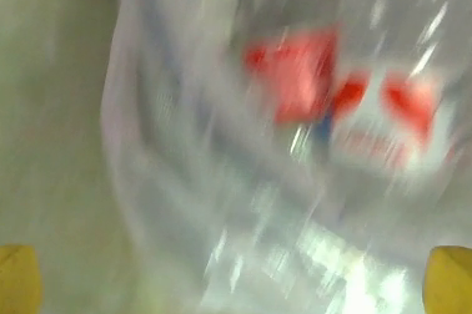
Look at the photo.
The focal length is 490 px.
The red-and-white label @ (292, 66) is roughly 1.8 inches across.
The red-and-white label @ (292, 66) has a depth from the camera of 11.1 inches.
